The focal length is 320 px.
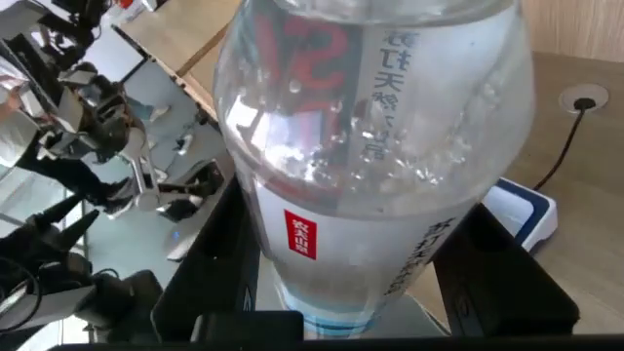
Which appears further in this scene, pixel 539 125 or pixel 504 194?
pixel 539 125

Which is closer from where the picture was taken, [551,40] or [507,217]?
[507,217]

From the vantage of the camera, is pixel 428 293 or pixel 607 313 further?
pixel 428 293

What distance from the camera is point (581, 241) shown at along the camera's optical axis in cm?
38.3

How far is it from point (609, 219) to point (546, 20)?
1.028ft

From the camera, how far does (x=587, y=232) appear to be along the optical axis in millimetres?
385

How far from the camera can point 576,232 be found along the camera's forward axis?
390 mm

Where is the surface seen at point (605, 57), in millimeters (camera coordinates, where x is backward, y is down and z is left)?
(-470, -175, -439)

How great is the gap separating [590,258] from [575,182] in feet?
0.345

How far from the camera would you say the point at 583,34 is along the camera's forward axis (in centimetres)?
46.7

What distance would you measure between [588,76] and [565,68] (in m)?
0.035

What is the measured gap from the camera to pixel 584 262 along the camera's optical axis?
37.0 cm

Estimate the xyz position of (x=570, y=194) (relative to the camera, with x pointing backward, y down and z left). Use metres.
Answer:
(-0.417, 0.026, -0.344)

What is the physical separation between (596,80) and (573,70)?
3.7 centimetres

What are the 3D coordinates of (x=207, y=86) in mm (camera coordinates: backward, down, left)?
(-751, -209, 242)

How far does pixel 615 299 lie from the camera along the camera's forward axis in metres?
0.340

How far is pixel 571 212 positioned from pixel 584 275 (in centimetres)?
8.2

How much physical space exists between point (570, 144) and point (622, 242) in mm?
150

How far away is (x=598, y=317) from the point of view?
339mm

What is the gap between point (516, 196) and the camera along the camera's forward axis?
0.384 m

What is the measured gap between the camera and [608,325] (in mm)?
333
